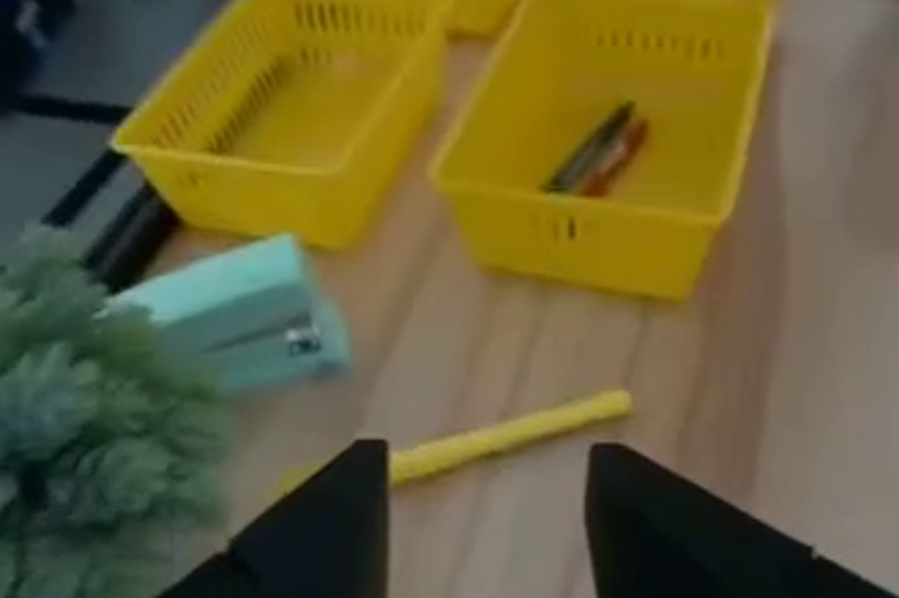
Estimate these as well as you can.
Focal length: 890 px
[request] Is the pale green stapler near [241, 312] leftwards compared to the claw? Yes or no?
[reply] yes
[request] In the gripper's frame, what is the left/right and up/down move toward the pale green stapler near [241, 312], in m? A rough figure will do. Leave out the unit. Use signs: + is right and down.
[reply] -0.08, 0.05
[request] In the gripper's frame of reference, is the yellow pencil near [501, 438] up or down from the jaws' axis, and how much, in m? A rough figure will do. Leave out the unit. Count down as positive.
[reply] 0.09
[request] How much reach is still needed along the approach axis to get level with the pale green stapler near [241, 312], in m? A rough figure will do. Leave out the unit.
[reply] 0.21
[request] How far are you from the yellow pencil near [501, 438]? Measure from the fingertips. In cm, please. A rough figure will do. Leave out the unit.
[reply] 21
